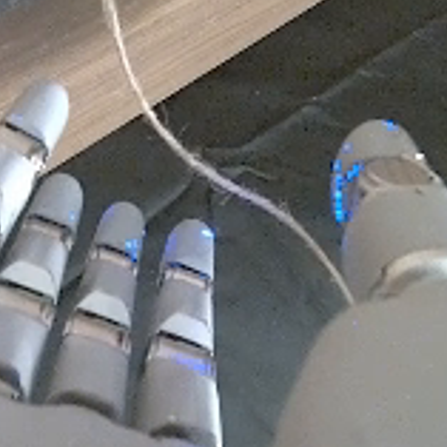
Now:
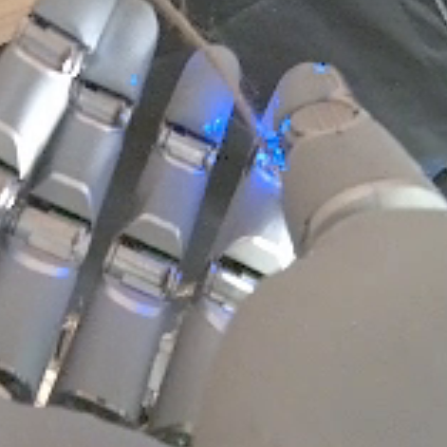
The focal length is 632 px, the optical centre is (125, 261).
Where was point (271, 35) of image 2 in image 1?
out of view
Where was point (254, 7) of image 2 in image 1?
out of view
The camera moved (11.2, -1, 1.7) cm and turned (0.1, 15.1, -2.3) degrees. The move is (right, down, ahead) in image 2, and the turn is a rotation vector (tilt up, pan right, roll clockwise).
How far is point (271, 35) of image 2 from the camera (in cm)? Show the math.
In image 1: out of view, so can't triangulate
Estimated depth ≈ 81.4 cm
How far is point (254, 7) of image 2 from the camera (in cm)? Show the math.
In image 1: out of view, so can't triangulate
Estimated depth ≈ 81.4 cm
